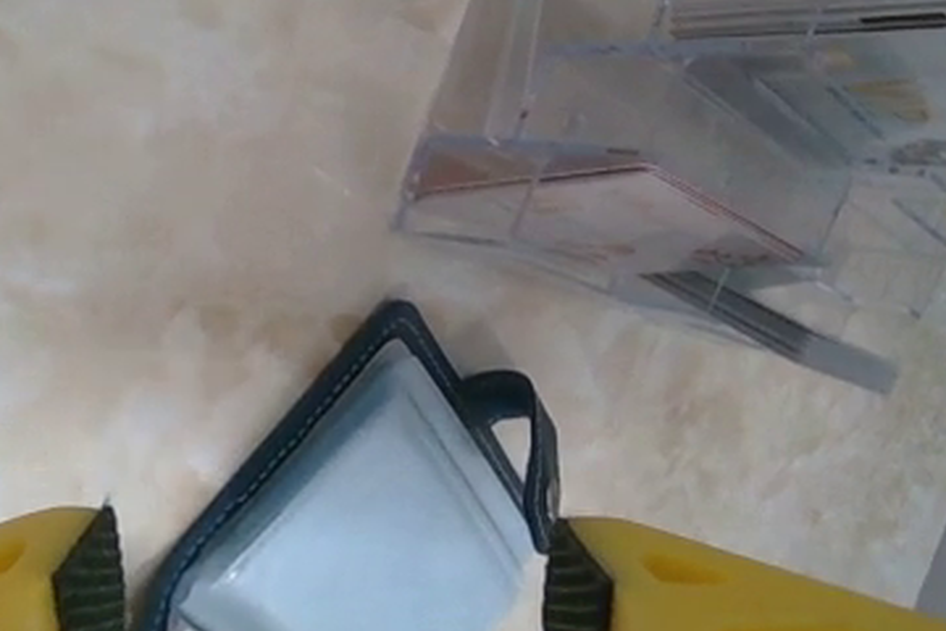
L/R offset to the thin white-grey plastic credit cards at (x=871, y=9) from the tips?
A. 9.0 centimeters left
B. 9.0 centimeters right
B
